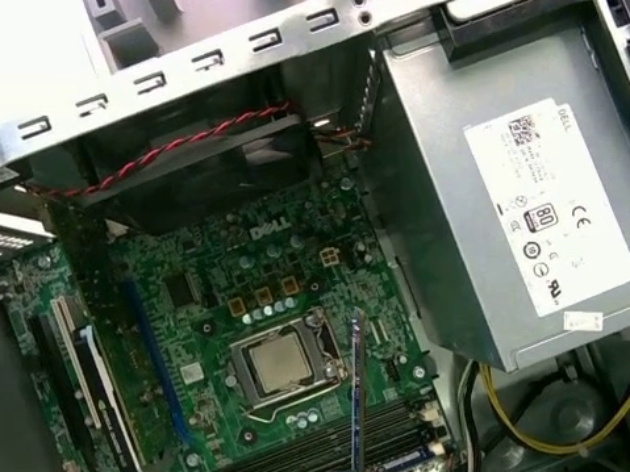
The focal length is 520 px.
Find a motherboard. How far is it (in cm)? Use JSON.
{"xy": [186, 350], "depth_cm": 33.9}
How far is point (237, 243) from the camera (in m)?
0.341
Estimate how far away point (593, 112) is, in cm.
20.1
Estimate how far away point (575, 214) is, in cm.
20.0
